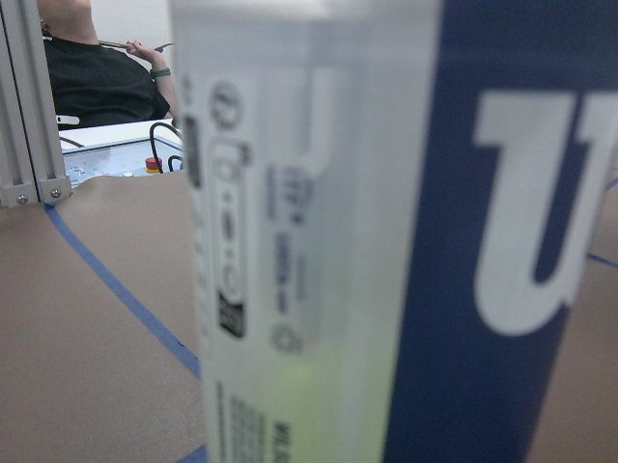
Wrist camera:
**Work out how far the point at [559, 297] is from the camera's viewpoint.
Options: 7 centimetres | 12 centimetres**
12 centimetres

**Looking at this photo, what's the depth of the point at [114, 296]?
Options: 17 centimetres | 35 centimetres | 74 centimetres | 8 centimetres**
35 centimetres

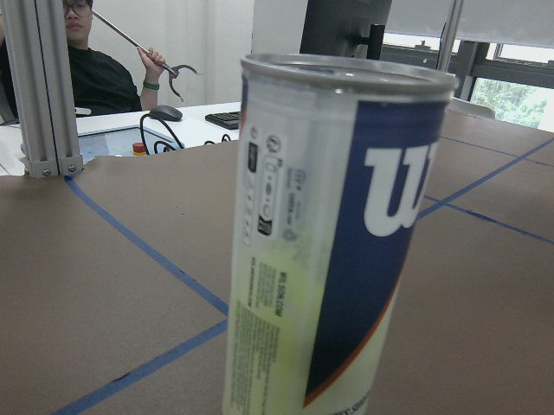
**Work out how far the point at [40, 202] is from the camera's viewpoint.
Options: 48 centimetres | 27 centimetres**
48 centimetres

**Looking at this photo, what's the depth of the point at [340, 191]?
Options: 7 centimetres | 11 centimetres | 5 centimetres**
11 centimetres

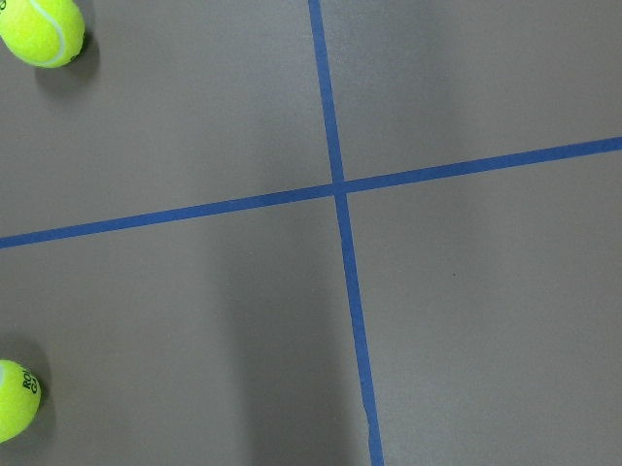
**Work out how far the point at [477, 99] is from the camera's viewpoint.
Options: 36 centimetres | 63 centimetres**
36 centimetres

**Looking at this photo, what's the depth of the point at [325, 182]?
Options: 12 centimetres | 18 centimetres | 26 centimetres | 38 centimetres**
38 centimetres

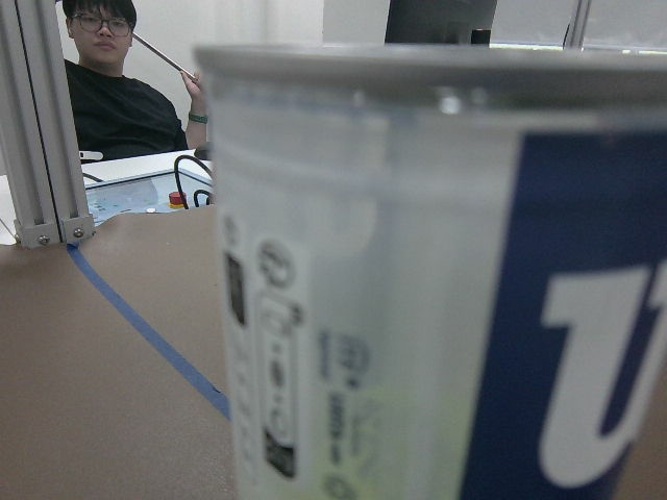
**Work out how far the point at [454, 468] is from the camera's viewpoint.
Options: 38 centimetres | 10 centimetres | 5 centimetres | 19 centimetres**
10 centimetres

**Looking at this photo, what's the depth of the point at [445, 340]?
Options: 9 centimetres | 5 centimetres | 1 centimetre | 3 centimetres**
9 centimetres

